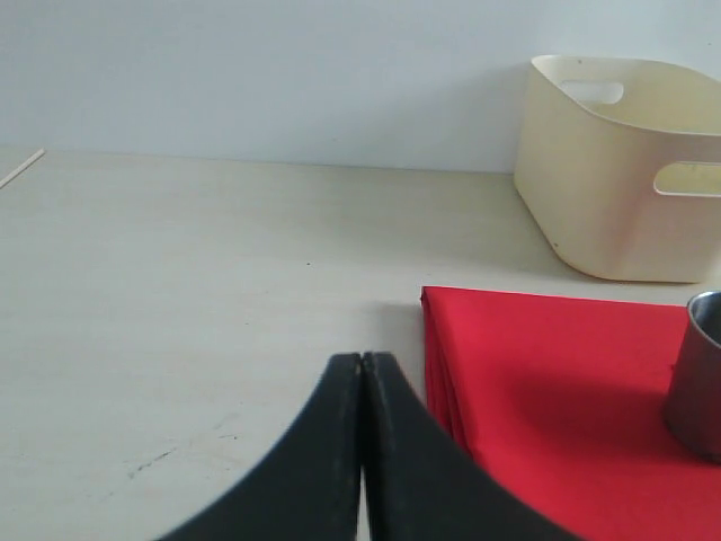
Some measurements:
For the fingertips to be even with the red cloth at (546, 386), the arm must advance 194 mm.
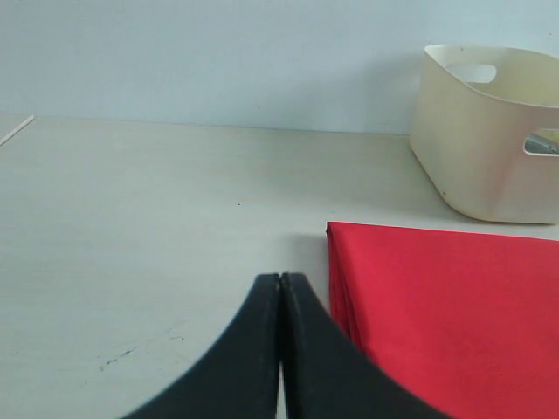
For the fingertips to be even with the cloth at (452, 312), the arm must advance 175 mm.
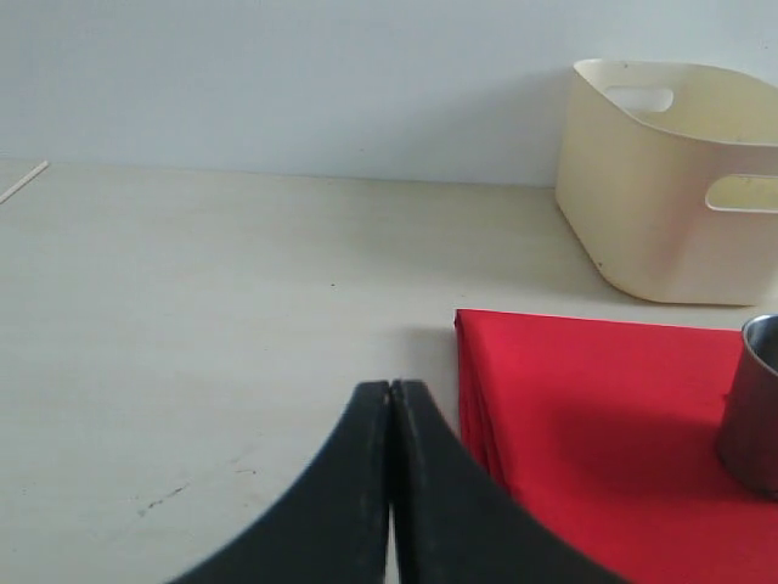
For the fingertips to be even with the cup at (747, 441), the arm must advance 152 mm.
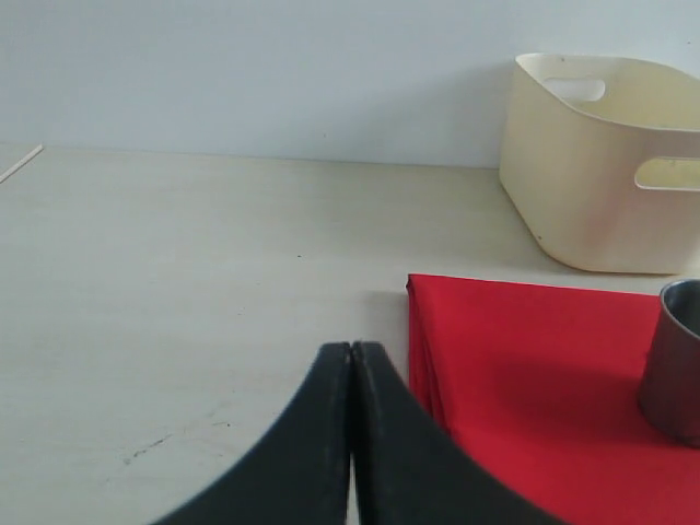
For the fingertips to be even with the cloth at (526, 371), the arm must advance 197 mm.
